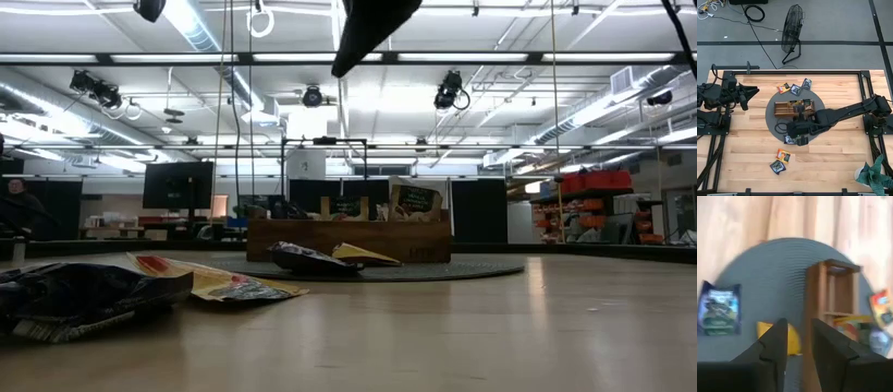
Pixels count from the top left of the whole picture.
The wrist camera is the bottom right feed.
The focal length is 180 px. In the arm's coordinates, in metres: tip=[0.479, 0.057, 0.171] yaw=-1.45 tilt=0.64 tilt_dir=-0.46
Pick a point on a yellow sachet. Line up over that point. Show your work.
Yellow sachet: pixel (794, 339)
Going straight down, the gripper lands at: (747, 324)
Gap right in the picture ≈ 0.074 m
Gap up in the picture ≈ -0.023 m
Picture right, in the arm's axes = (cos(yaw), sin(yaw)) = (cos(-1.45), sin(-1.45)) = (0.121, -0.993)
Picture up, in the arm's axes = (-sin(yaw), cos(yaw)) = (0.993, 0.121)
Move = gap right × picture right + gap up × picture up = 0.074 × (0.121, -0.993) + (-0.023) × (0.993, 0.121) = (-0.014, -0.076) m
Target = tip + move = (0.479, 0.057) + (-0.014, -0.076) = (0.465, -0.019) m
Length of the move = √((-0.014)² + (-0.076)²) = 0.077 m
Lined up already (within 0.02 m)? 0.077 ≥ 0.02, so no
